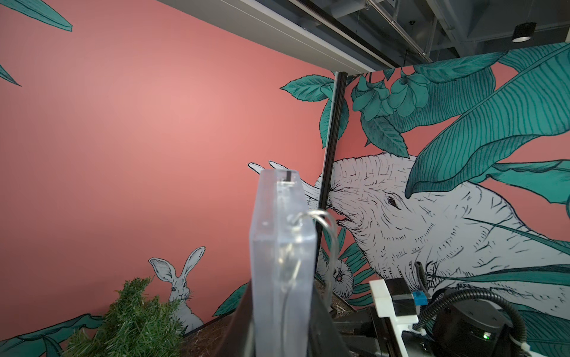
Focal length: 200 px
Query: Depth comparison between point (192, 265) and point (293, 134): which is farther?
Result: Point (293, 134) is the farther one.
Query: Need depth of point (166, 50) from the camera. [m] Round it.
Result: I'd estimate 0.52 m.
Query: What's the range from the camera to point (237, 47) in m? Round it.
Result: Approximately 0.63 m.
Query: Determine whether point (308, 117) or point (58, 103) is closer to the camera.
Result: Point (58, 103) is closer to the camera.
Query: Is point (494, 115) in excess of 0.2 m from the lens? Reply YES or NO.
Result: YES
